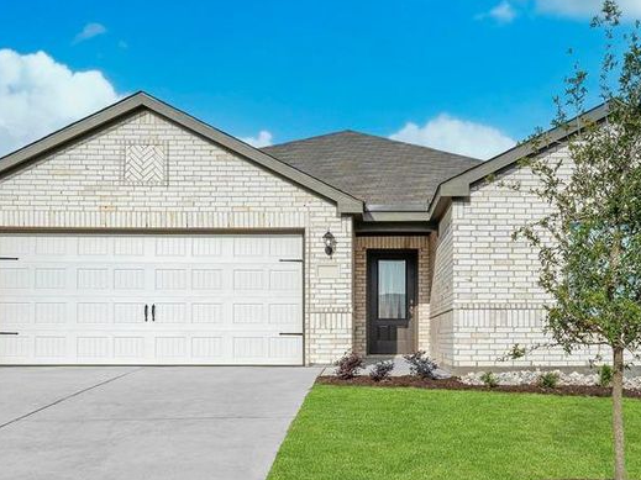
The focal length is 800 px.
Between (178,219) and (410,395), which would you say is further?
(178,219)

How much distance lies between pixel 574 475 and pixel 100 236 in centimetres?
1173

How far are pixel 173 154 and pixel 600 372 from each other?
9419 mm

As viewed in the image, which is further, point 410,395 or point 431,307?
point 431,307

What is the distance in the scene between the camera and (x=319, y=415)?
10.5m

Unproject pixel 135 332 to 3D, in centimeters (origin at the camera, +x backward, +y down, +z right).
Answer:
(-1662, 192, -382)

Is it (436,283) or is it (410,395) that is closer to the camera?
(410,395)

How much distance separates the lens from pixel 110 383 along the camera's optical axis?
1371 cm

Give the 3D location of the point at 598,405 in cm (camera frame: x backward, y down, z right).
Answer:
(-1186, 251, 421)

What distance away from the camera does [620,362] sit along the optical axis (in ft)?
21.7

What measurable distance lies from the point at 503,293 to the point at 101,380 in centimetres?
742

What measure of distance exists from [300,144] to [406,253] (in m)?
6.88

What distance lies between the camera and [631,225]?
651 cm

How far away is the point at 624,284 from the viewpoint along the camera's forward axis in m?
6.43

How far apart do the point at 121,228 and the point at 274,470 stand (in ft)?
32.1

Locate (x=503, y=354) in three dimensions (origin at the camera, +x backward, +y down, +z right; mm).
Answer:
(-14573, 2122, 3378)

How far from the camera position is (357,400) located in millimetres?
11698

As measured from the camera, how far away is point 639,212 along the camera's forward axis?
6.47 meters

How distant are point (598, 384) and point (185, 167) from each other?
9.16m

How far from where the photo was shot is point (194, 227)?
16.5 metres

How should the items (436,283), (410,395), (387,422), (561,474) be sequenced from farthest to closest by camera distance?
(436,283), (410,395), (387,422), (561,474)

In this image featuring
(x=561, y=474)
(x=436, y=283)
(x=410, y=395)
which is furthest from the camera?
(x=436, y=283)

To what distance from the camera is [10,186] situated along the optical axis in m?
16.9
